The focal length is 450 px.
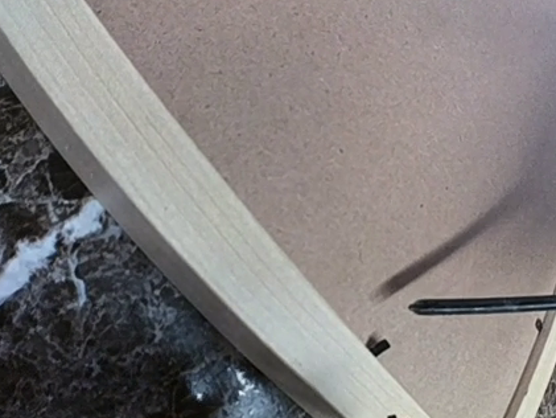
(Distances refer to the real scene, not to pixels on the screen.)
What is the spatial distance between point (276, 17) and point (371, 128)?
0.042 meters

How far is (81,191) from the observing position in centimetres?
10.2

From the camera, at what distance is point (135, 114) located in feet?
0.283

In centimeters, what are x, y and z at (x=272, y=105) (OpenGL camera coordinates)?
(-0.1, 2.6, -11.1)

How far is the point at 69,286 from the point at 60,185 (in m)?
0.024

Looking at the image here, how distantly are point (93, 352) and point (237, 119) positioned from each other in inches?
2.56

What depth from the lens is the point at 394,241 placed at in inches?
5.03

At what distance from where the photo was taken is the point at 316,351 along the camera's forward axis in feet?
0.338

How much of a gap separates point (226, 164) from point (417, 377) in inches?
3.36

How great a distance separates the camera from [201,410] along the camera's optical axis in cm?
11.1

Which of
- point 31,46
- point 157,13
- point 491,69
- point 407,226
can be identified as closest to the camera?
point 31,46

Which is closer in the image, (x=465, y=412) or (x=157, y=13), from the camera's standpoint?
(x=157, y=13)

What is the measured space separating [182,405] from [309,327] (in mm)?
40

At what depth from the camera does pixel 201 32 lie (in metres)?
0.102

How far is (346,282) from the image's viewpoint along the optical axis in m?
0.116

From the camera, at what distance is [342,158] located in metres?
0.121

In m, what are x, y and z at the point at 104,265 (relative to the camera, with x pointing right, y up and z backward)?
(-0.042, -0.013, -0.103)

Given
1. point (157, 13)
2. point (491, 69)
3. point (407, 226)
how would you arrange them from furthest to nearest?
point (491, 69) > point (407, 226) > point (157, 13)

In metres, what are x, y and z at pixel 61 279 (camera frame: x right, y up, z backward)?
(-0.051, -0.016, -0.097)

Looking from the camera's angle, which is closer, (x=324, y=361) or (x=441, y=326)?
(x=324, y=361)

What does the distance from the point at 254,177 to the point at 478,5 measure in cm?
14.4

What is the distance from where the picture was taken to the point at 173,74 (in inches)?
3.82

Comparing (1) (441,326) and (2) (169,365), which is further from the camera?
(1) (441,326)
